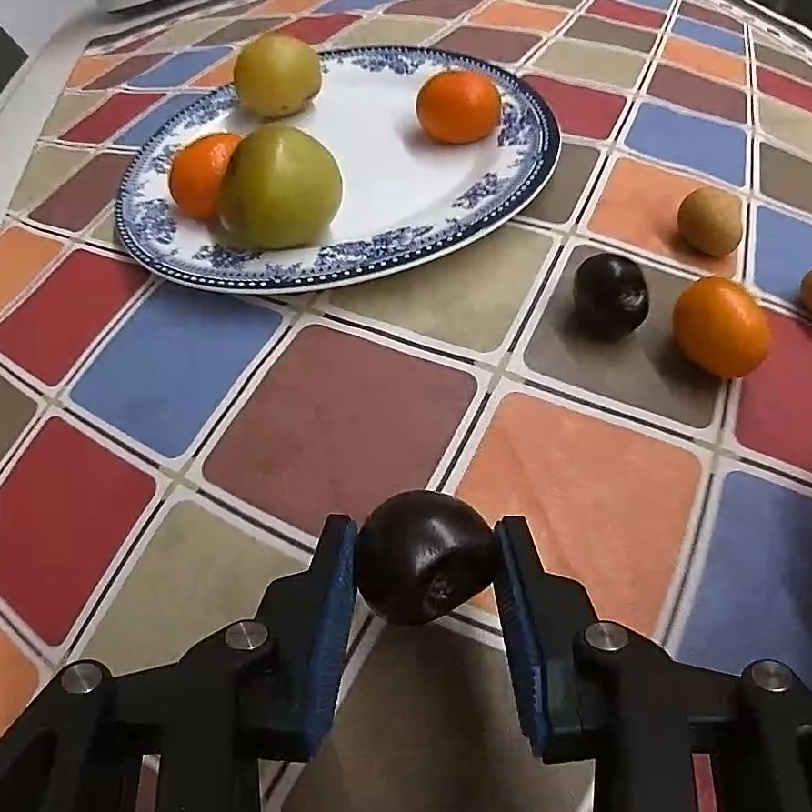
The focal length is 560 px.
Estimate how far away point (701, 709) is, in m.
0.062
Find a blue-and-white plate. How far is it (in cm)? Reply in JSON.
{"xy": [418, 201], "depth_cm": 22.2}
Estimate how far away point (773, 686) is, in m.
0.060
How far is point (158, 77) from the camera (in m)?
0.349
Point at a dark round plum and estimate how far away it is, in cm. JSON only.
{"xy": [423, 550], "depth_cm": 10.3}
